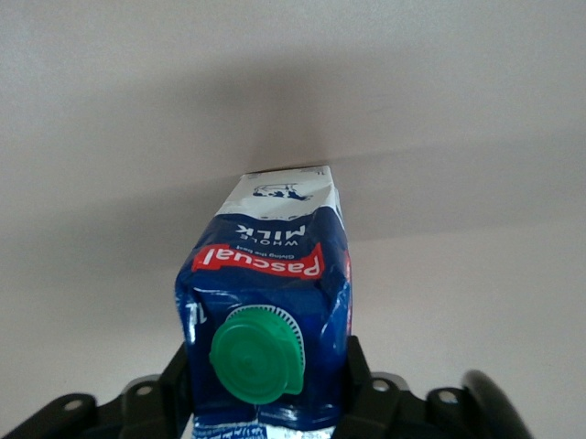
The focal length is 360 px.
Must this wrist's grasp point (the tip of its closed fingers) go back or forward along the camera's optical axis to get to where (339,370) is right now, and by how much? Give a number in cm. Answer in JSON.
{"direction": "back", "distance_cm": 2.8}

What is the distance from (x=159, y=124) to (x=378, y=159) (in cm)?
17.8

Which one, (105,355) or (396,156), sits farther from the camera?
(105,355)

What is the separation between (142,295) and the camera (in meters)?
0.370

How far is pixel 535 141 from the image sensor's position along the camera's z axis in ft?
0.885

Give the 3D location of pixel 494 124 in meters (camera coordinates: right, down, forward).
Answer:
(0.151, -0.073, 0.266)

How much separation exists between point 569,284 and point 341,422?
1.126 feet

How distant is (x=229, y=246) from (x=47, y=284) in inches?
12.59

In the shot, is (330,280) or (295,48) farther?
(295,48)

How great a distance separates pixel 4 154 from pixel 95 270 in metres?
0.131

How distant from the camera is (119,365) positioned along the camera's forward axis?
1.400 ft

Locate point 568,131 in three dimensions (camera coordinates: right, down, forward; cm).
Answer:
(20.6, -6.8, 26.4)

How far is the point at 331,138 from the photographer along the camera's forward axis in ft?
0.918

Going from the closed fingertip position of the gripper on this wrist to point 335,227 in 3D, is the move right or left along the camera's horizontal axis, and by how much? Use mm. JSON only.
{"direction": "right", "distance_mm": 33}

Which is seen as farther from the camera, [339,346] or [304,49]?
[304,49]

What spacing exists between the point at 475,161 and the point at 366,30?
0.432 feet

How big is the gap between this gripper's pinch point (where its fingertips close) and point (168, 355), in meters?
0.299

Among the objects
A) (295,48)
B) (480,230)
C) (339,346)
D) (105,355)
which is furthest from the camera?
(105,355)

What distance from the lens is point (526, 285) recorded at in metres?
0.332

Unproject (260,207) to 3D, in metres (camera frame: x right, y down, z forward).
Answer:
(-0.021, -0.009, 0.218)

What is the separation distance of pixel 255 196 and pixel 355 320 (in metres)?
0.195

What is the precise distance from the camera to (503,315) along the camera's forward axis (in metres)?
0.351

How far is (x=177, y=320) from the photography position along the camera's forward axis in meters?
0.385

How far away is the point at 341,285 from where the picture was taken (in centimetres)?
13.6

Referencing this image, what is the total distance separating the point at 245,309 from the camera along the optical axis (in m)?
0.128

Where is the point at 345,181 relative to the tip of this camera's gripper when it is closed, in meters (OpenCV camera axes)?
(0.053, -0.093, 0.132)

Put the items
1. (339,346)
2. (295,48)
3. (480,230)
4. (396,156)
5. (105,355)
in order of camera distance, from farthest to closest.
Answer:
1. (105,355)
2. (480,230)
3. (396,156)
4. (295,48)
5. (339,346)
